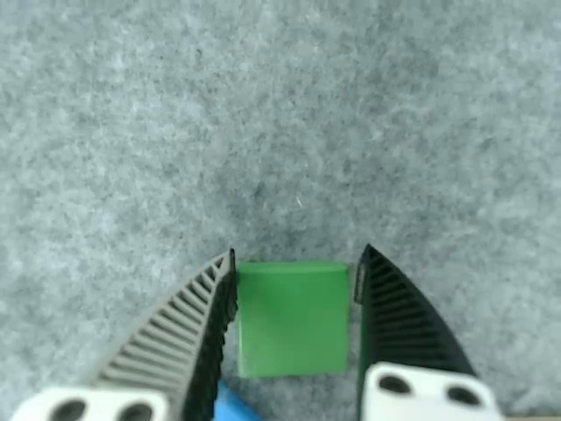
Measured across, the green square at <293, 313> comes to 34mm.
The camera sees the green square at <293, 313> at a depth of 126mm.
